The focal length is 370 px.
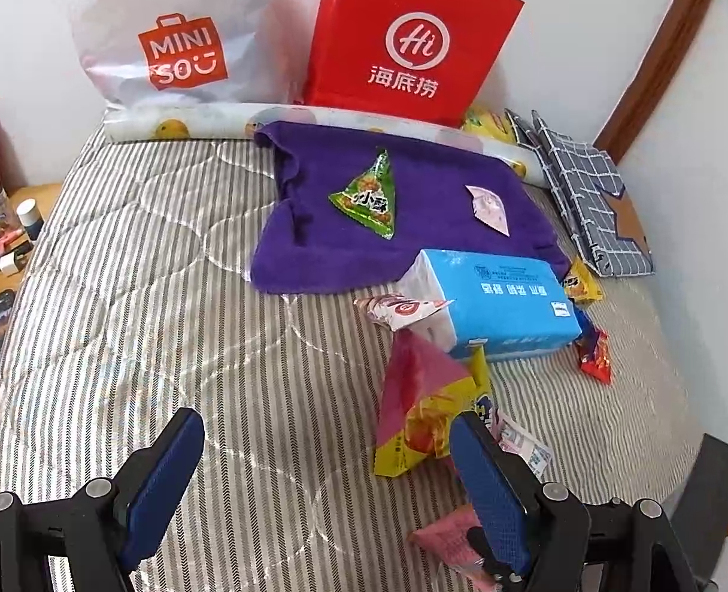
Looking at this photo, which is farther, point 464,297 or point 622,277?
point 622,277

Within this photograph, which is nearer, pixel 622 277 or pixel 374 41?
pixel 374 41

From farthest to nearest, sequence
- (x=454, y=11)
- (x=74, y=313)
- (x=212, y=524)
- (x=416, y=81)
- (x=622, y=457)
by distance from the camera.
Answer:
(x=416, y=81)
(x=454, y=11)
(x=622, y=457)
(x=74, y=313)
(x=212, y=524)

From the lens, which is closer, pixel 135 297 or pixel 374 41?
pixel 135 297

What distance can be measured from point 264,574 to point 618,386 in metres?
0.42

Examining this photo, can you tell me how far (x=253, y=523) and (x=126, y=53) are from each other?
18.52 inches

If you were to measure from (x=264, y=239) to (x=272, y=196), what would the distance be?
9.6 cm

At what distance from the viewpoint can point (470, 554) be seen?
195 millimetres

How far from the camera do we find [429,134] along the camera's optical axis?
17.90 inches

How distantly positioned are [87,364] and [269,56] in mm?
376

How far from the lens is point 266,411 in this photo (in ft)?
0.77

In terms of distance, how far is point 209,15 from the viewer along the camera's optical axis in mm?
271

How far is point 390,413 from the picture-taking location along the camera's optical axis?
240mm

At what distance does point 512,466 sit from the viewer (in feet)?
0.27

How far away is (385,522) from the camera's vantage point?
0.703ft

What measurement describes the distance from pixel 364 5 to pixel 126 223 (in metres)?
0.36

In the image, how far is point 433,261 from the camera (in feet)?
0.94

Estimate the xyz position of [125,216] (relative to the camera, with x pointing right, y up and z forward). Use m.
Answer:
(-0.225, 0.080, 0.293)

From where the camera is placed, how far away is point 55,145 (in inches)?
17.50

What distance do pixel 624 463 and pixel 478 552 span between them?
253 millimetres

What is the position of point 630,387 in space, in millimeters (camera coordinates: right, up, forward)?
(342, -108, 366)

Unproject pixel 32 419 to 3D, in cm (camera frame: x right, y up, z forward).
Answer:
(-23.1, -8.5, 16.9)

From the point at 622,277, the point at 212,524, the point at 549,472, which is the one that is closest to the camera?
the point at 212,524
